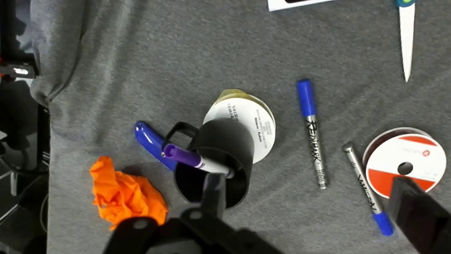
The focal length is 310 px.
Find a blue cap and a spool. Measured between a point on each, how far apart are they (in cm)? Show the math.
Blue cap: at (304, 83), depth: about 39.8 cm
Spool: at (403, 153), depth: about 41.8 cm
Gap across the image: about 16.4 cm
Depth gap = 41.8 - 39.8 = 2.0 cm
Total distance = sqrt(gap across the image^2 + depth gap^2) = sqrt(16.4^2 + 2.0^2) = 16.5 cm
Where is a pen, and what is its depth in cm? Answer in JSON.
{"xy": [380, 216], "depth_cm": 48.2}
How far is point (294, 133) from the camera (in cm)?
44.1
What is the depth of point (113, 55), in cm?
41.2
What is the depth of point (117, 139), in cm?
46.9
